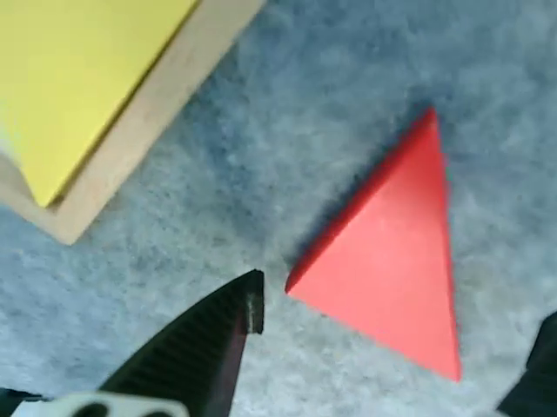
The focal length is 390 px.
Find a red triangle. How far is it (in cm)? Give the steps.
Pixel: (376, 273)
Edges: (305, 255), (448, 244)
Span in the image = sqrt((448 - 305)^2 + (255 - 244)^2) = 143 px
True span: about 4.1 cm
Distance = focal length * true span / span in the image = 390 * 4.1 / 143 = 11.2 cm
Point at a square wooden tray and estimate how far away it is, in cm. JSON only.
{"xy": [207, 34], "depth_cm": 8.1}
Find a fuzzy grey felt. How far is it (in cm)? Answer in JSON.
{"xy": [319, 86], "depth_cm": 9.3}
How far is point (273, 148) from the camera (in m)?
0.10
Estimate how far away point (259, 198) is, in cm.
11.4
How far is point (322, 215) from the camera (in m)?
0.11
